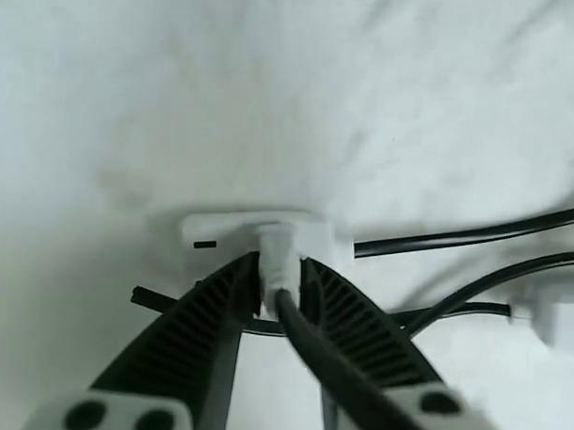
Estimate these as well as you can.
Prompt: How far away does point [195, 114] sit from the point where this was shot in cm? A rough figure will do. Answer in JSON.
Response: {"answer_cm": 15}

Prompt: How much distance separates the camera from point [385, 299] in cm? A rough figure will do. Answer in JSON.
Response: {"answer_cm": 17}

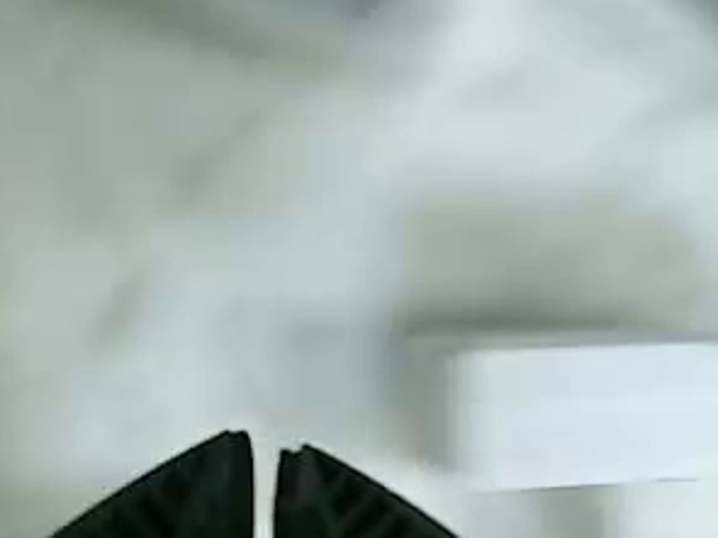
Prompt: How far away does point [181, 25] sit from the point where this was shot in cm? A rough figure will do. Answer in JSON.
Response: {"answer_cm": 16}

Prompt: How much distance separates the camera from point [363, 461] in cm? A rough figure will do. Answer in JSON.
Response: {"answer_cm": 17}

